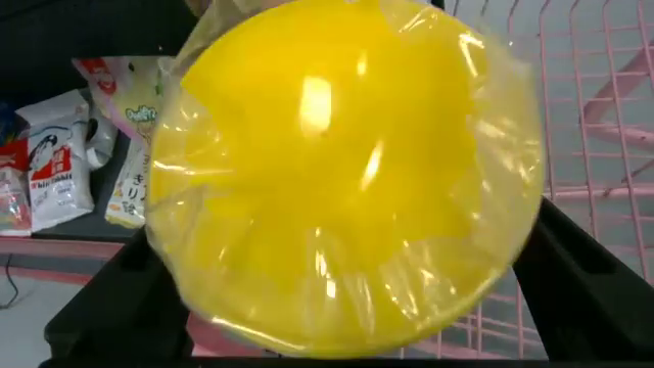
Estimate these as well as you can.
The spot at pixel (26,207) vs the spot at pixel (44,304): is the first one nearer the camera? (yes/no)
Yes
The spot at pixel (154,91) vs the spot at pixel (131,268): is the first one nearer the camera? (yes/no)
No
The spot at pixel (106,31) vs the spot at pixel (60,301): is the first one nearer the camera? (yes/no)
Yes
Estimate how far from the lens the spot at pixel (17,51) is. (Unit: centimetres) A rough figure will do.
About 56 centimetres from the camera.
